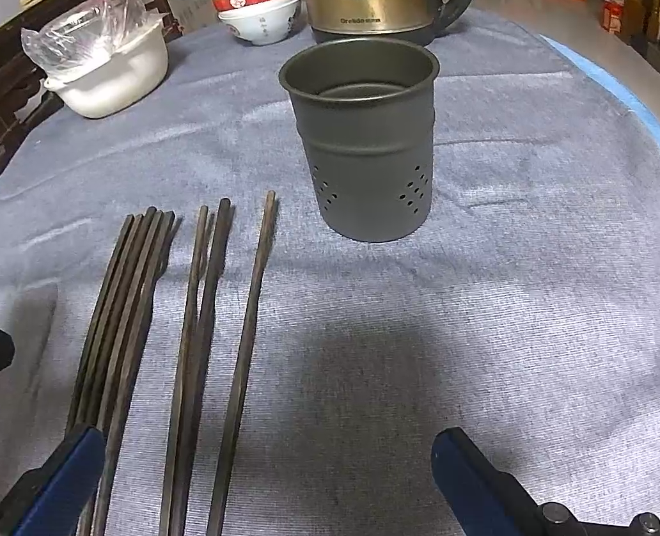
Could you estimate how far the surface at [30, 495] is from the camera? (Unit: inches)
2.2 in

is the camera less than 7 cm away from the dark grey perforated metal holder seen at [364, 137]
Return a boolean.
False

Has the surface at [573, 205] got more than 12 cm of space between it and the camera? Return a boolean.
True

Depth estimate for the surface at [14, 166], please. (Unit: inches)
16.6 in

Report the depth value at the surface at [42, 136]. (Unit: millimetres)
461 mm

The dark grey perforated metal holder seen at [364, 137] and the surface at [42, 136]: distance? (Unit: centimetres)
54.8 cm

